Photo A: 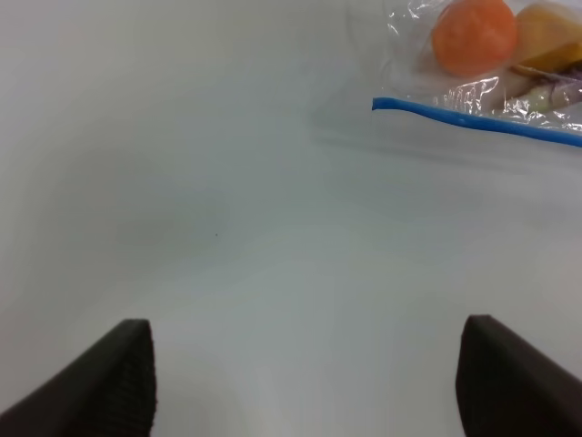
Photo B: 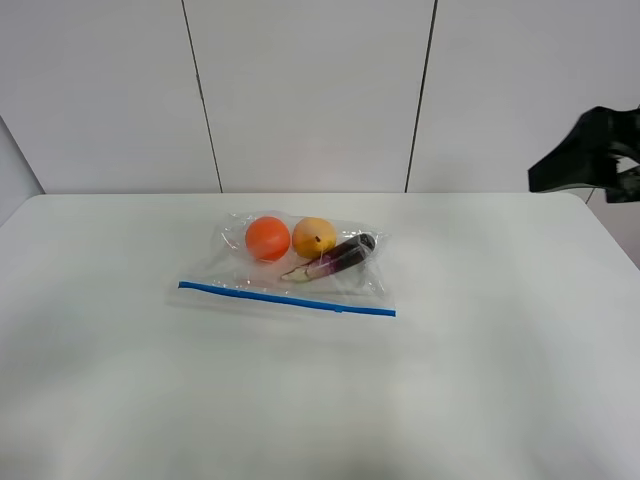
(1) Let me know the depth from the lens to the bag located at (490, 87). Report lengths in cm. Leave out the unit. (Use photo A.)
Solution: 54.1
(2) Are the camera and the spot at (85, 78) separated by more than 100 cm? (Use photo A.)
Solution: No.
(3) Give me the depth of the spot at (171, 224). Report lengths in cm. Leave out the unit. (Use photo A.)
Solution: 47.0
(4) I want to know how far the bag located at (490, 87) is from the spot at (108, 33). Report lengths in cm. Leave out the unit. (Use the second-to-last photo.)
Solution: 38.0
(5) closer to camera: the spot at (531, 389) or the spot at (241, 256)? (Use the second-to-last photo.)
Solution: spot at (531, 389)
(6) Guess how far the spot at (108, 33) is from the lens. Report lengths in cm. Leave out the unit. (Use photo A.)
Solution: 55.4
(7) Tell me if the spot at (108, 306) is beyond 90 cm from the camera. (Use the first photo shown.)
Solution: No.
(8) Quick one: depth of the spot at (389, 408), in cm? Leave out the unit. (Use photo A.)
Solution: 40.1
